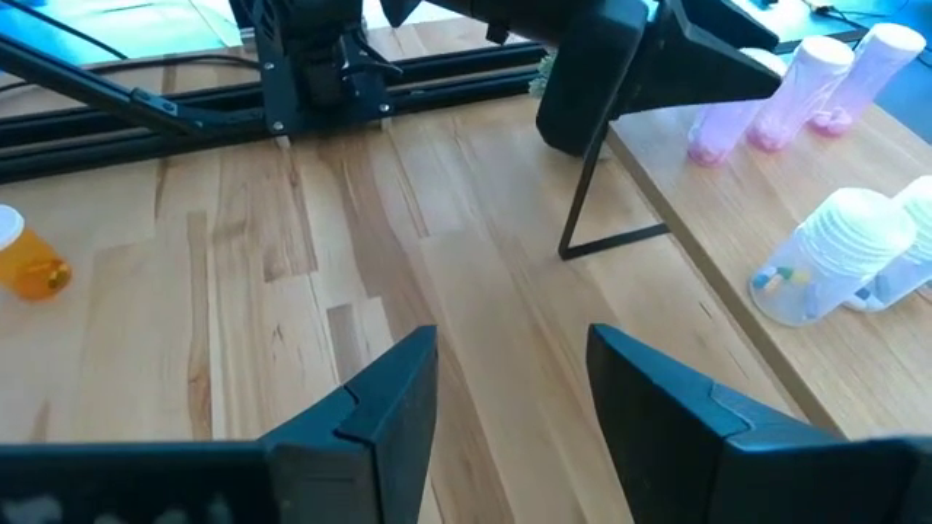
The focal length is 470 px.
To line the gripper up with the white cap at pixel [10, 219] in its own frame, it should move 0.34m to the left and 0.03m down.
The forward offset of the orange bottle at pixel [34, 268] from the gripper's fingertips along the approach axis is 0.23m.
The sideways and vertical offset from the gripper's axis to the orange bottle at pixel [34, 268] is 0.34m to the left and 0.07m down.
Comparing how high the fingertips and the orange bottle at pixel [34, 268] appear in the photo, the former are lower.
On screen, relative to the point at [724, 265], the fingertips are lower.
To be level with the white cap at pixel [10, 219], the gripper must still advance 0.22m.
